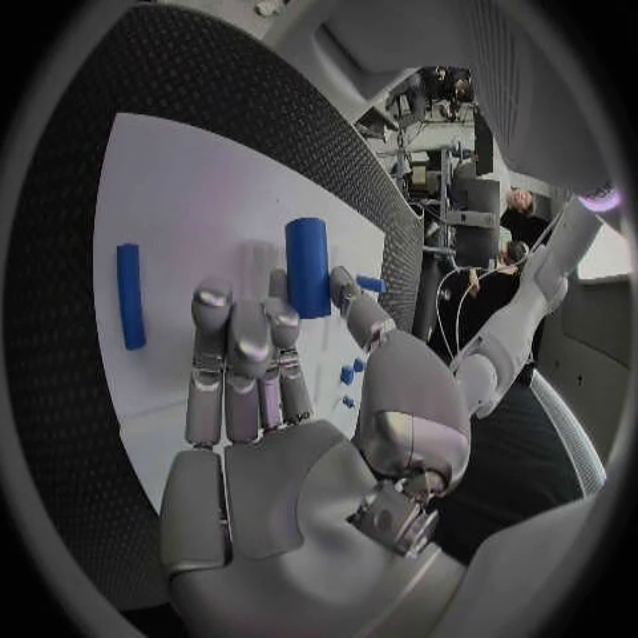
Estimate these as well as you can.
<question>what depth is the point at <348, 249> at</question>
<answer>Its depth is about 23.3 centimetres.</answer>
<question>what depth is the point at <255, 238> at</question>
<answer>Its depth is about 14.1 centimetres.</answer>
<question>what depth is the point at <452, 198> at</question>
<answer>Its depth is about 95.2 centimetres.</answer>
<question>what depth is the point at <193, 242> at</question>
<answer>Its depth is about 10.6 centimetres.</answer>
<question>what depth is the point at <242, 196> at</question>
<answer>Its depth is about 12.4 centimetres.</answer>
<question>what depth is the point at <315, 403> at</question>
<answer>Its depth is about 24.5 centimetres.</answer>
